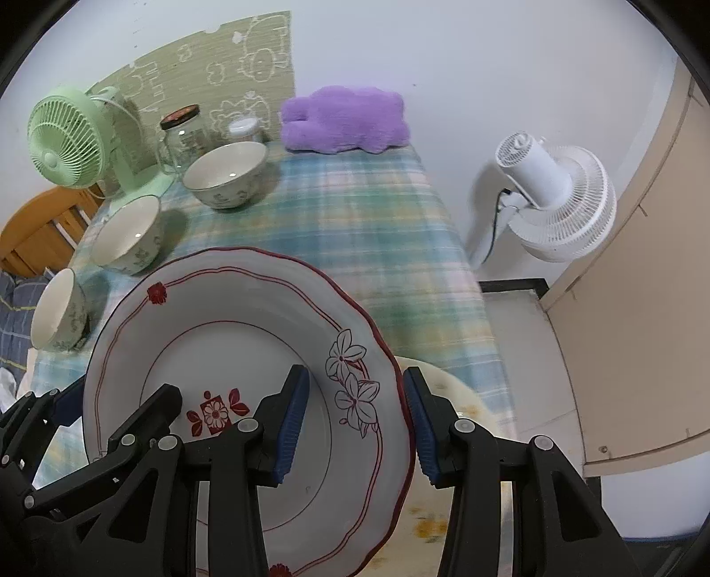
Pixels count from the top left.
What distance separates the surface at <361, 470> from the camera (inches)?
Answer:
That's 3.6 in.
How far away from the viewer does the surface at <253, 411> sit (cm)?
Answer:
Maybe 11.8 cm.
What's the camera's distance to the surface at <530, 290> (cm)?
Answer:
It's about 113.8 cm away.
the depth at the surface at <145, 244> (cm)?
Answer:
The camera is 25.3 cm from the surface at <145, 244>.
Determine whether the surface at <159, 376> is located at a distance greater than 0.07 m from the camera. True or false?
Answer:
True.
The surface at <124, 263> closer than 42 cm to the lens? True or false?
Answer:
True.
